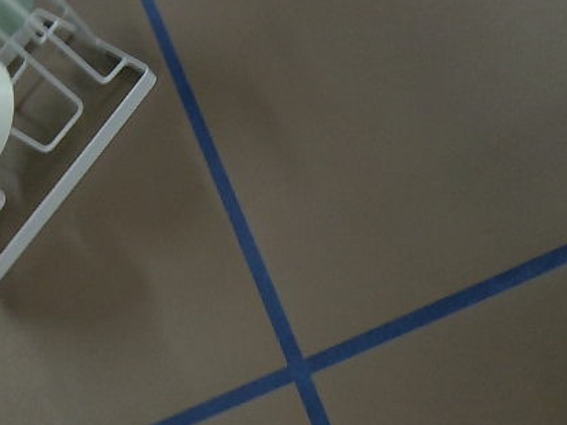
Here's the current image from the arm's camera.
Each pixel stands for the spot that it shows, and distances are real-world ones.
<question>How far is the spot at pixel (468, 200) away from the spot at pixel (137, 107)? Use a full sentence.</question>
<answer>The actual distance between the spot at pixel (468, 200) and the spot at pixel (137, 107) is close to 23.5 centimetres.</answer>
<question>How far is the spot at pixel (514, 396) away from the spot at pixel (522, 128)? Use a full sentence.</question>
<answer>The actual distance between the spot at pixel (514, 396) and the spot at pixel (522, 128) is close to 15.4 centimetres.</answer>
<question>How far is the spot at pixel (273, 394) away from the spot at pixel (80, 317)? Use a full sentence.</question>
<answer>The actual distance between the spot at pixel (273, 394) and the spot at pixel (80, 317) is close to 13.8 centimetres.</answer>
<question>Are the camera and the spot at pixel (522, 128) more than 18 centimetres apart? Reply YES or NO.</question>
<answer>YES</answer>
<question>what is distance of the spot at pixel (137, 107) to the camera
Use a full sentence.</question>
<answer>Looking through the camera, the spot at pixel (137, 107) is about 45.3 centimetres away.</answer>
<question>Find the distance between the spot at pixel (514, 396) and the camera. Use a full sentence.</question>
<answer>Measured from the camera, the spot at pixel (514, 396) is 32.7 centimetres away.</answer>
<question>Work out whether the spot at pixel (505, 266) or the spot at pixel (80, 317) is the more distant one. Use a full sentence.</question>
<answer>Comparing the spot at pixel (80, 317) and the spot at pixel (505, 266), the more distant object is the spot at pixel (80, 317).</answer>
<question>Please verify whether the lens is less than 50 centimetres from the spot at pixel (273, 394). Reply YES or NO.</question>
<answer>YES</answer>
